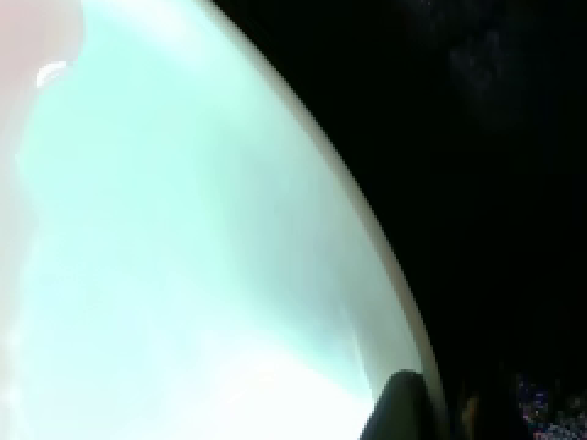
Tell me the distance between the camera and the plate at (174, 243). (Unit: inches) Number only.
4.6
What distance separates pixel (238, 385) from the plate at (174, 243) in inches? Number only.
0.9
Between pixel (59, 67) and pixel (143, 360), how far is it in inches? Number only.
1.7
Give me the range from the camera to pixel (556, 404). (Unit: inches) Number only.
4.2
Give me the direct distance from pixel (118, 411) to pixel (172, 74). (Unit: inches) Number only.
2.0
Not the pixel distance, the real one: how far is pixel (316, 143) from pixel (556, 404) in inches? Number only.
1.9
